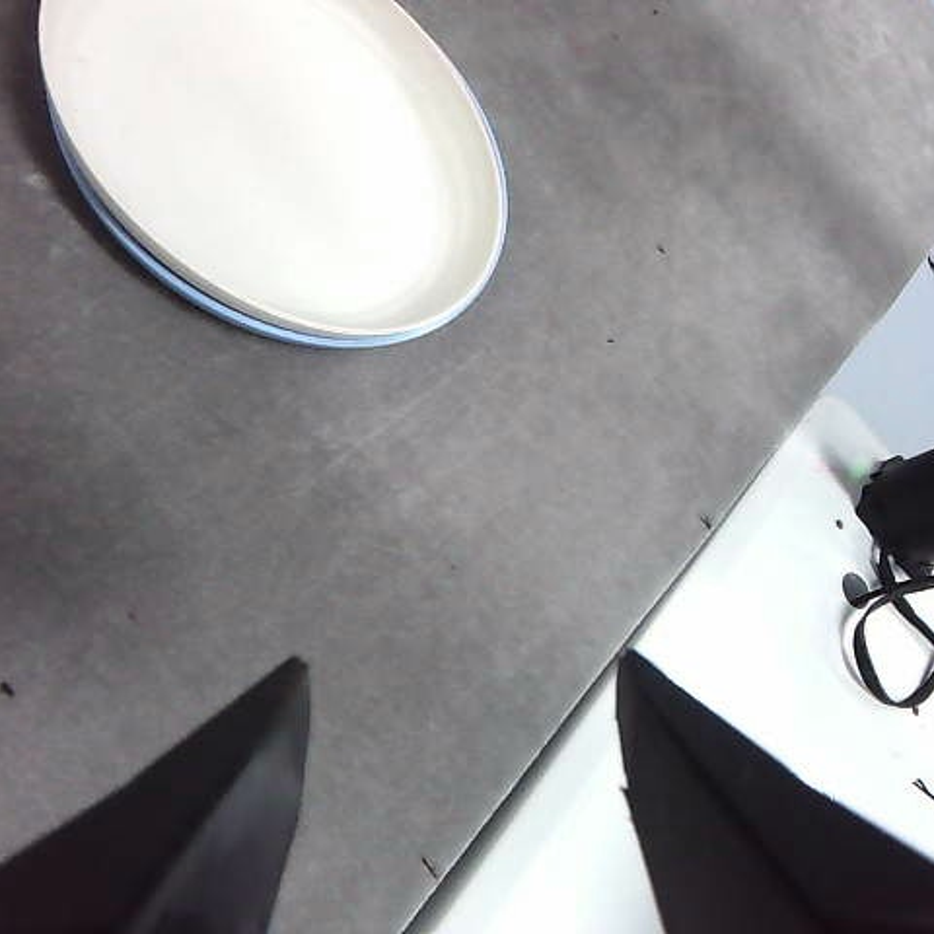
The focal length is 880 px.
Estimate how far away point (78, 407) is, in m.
0.317
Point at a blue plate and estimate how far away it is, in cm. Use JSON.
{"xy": [189, 292], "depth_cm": 33.8}
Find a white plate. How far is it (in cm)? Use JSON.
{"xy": [273, 160], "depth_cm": 39.0}
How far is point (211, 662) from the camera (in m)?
0.312
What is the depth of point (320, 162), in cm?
40.2
